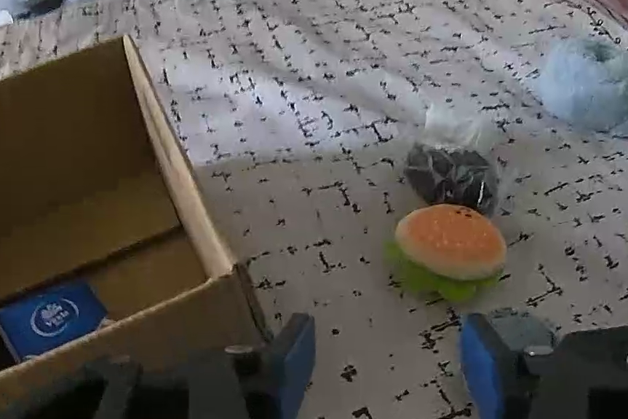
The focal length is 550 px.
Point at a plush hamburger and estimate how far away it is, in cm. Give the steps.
Position in the image: (447, 251)
Edge pixels: (394, 237), (503, 266)
Size in the image = √((503 − 394)² + (266 − 237)²) = 113 px
Real size ≈ 6.0 cm
Depth = focal length × real size / size in the image = 550 × 6.0 / 113 = 29.2 cm
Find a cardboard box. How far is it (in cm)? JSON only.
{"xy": [55, 172], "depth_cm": 29.6}
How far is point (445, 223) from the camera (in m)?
0.292
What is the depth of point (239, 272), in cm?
16.5
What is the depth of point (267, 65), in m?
0.462
